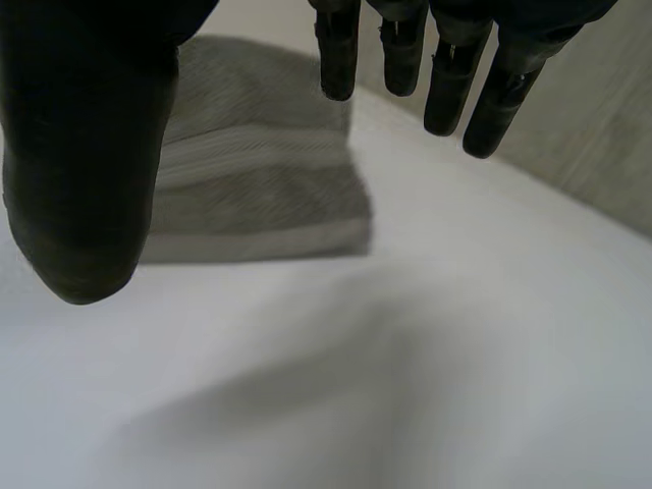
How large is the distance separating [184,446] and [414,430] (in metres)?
0.147

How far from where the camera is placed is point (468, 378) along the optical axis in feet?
0.997

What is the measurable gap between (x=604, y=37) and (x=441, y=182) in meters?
0.297

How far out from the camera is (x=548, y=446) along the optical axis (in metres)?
0.273

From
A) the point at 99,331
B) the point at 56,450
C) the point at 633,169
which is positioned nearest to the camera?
the point at 56,450

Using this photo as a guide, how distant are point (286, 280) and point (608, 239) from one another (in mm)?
421

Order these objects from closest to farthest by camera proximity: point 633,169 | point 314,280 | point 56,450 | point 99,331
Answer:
point 56,450 → point 99,331 → point 314,280 → point 633,169

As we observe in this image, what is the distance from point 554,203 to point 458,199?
0.165m

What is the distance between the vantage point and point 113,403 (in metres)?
0.250

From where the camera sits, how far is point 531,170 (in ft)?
2.059

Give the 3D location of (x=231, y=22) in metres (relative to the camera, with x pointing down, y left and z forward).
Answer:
(-0.401, 0.167, 0.733)

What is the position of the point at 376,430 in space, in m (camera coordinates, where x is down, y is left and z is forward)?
(0.125, -0.036, 0.263)

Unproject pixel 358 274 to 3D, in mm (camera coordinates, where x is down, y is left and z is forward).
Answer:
(30, -32, 364)

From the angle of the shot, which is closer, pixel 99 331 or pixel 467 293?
pixel 99 331

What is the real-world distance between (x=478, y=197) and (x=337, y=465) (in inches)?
14.96

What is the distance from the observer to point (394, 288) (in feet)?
1.177

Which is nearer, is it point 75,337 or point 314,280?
point 75,337

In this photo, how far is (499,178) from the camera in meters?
0.577

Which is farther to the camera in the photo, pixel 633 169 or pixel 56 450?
pixel 633 169

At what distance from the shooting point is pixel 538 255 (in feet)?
1.435

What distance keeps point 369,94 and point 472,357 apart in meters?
0.650

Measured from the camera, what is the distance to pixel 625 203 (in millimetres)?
541

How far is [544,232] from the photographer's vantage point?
0.477 m
